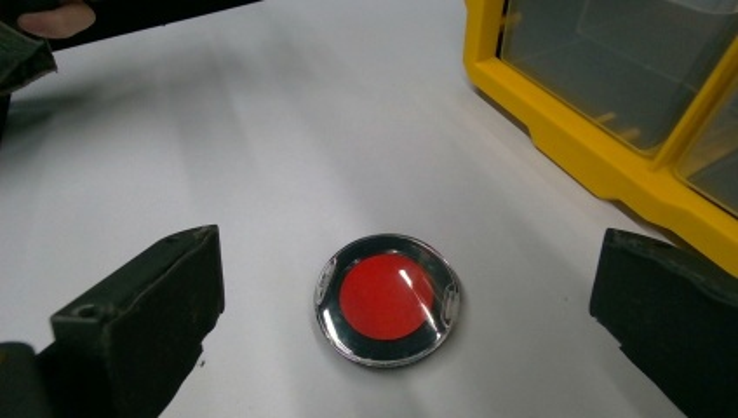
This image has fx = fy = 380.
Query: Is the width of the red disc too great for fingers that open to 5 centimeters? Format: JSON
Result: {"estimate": false}
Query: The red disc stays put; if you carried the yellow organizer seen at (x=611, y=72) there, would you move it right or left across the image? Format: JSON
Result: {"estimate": "left"}
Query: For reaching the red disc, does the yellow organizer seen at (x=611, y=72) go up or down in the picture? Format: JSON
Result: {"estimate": "down"}
